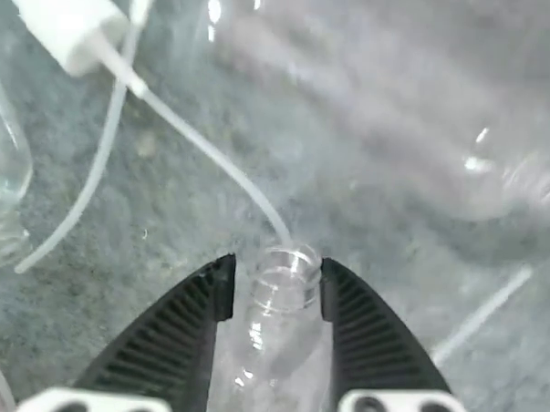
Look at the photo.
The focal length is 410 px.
range to the large bottle @ [393, 96] (m) = 0.133
range the large bottle @ [393, 96] to the side bottle @ [0, 186] (m) = 0.142
est. distance the thin tube @ [208, 149] to the spot at pixel [492, 295] (m) = 0.115
the thin tube @ [208, 149] depth (m) = 0.144
